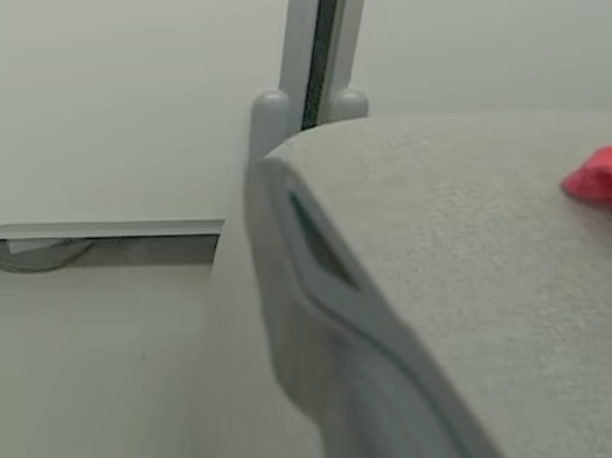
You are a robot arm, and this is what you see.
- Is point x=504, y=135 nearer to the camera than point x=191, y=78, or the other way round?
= point x=504, y=135
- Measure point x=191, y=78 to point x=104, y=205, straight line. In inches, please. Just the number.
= 7.1
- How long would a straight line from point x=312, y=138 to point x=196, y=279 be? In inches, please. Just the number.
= 16.1
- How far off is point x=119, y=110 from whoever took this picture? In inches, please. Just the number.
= 30.1
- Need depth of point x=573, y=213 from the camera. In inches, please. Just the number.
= 17.0
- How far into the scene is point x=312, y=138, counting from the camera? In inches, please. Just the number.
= 21.1
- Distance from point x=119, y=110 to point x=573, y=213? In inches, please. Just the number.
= 18.7
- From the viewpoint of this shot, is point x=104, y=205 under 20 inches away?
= No.
